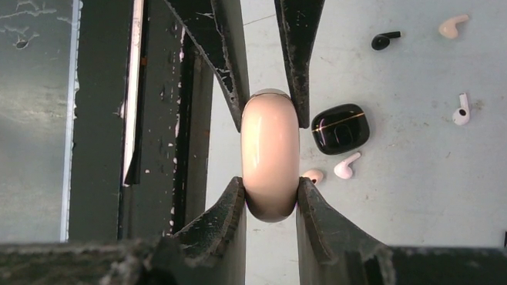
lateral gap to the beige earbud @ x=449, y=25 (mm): right: 169
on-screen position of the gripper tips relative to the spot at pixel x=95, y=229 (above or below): above
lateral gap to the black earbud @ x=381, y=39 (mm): right: 106
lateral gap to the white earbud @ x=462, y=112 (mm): right: 182
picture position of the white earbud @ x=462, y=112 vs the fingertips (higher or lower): higher
